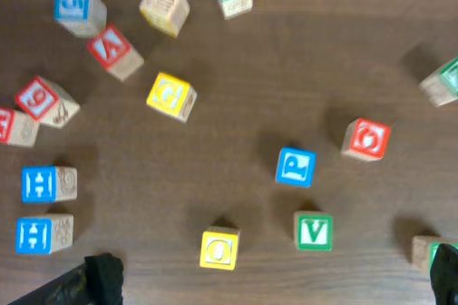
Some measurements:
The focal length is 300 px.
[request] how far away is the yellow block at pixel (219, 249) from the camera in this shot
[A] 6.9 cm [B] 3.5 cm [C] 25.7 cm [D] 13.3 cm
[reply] [C]
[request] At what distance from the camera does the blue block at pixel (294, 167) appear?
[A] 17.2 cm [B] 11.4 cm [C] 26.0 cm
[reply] [C]
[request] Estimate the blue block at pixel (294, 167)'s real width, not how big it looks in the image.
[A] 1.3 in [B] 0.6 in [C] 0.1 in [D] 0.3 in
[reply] [A]
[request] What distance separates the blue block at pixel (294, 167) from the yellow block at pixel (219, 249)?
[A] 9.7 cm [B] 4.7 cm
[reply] [A]
